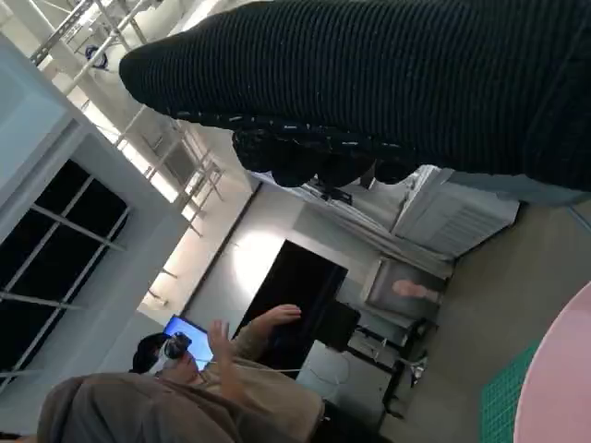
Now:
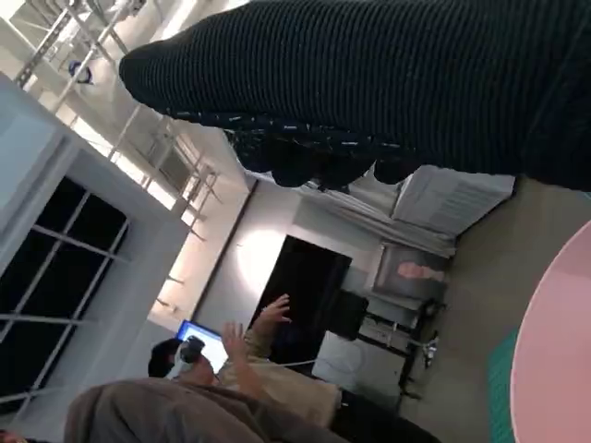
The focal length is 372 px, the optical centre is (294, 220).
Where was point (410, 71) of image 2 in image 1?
on the gripper
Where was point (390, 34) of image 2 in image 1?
on the gripper
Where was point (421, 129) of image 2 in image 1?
on the gripper
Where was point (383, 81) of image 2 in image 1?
on the gripper
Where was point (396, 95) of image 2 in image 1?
on the gripper
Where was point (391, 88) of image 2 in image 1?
on the gripper
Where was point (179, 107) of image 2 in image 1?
on the gripper
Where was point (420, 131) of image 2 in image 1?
on the gripper
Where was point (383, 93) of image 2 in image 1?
on the gripper
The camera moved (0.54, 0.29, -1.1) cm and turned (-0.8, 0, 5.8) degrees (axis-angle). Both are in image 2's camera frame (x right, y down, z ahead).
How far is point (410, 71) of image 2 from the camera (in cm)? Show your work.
Match in image 1: it moves with the camera, so can't triangulate
Estimated depth ~ 6.3 cm
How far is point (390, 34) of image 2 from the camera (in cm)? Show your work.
Match in image 1: it moves with the camera, so can't triangulate
Estimated depth ~ 6.3 cm
